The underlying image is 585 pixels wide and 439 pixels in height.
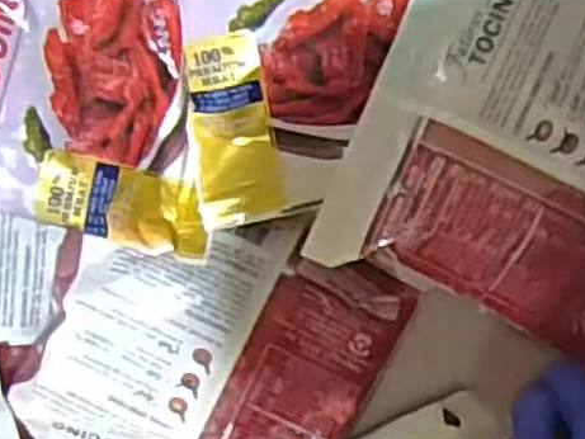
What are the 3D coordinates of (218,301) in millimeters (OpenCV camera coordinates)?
(-29, 32, 364)

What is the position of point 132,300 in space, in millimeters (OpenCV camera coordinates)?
(-62, 32, 363)

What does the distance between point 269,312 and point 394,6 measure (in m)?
0.123

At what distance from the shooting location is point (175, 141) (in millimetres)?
375

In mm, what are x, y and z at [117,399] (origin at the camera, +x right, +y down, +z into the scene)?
(-68, 70, 356)

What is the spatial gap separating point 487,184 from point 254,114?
0.096 m

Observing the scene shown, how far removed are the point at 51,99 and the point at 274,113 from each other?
0.085 meters

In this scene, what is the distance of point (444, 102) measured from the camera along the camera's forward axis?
0.345 metres

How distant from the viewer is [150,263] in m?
0.367

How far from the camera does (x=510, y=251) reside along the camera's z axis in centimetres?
34.6

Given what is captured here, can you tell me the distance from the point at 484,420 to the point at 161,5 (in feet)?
0.674

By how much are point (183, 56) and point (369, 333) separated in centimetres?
12.8

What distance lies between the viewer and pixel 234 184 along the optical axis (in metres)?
0.382

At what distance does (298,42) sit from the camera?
36.4 cm

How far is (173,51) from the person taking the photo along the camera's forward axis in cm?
36.7

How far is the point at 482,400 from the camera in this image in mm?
383

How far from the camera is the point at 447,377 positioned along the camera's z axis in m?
0.383

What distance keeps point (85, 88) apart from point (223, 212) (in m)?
0.072
